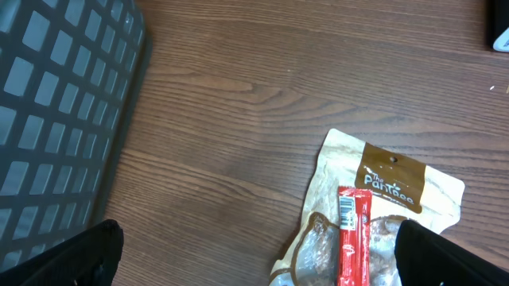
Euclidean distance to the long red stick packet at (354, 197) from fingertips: 19.8 centimetres
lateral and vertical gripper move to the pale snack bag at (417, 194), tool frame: Right by 17.1 centimetres, down by 9.3 centimetres
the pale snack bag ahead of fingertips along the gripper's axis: 14.7 centimetres
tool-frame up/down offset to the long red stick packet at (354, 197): Down by 9.3 centimetres
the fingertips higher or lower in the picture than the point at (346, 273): Higher
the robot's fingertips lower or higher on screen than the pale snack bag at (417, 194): Lower
